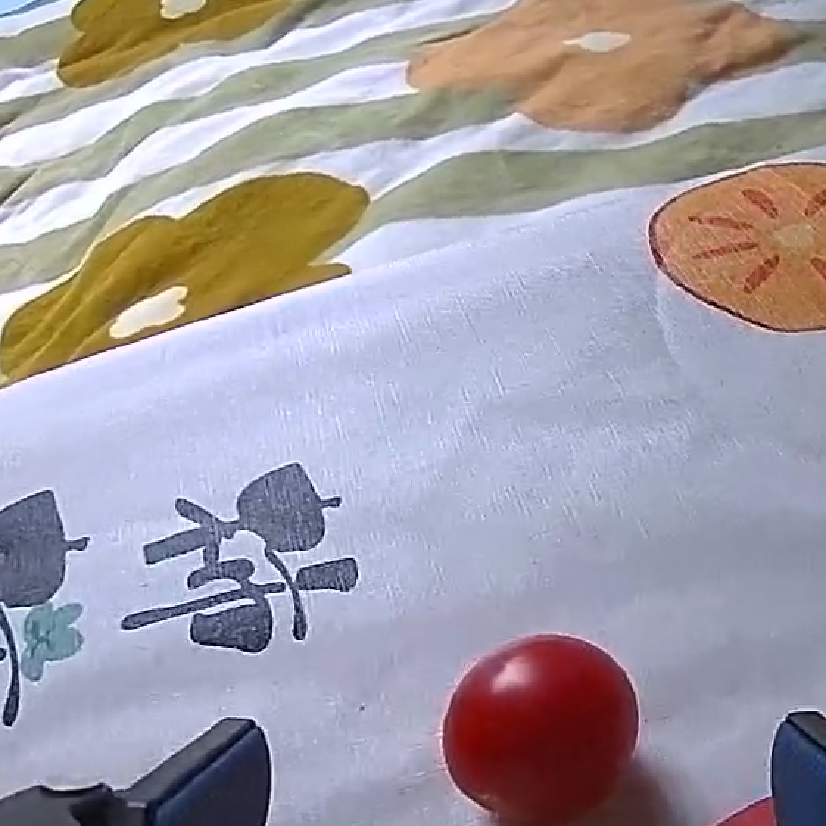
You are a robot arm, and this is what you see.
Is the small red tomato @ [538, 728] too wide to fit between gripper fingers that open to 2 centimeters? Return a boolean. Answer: True
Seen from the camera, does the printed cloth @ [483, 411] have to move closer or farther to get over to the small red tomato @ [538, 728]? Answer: Closer
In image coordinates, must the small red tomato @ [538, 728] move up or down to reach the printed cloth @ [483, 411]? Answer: Up
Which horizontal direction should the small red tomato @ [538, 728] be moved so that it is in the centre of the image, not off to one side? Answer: Left
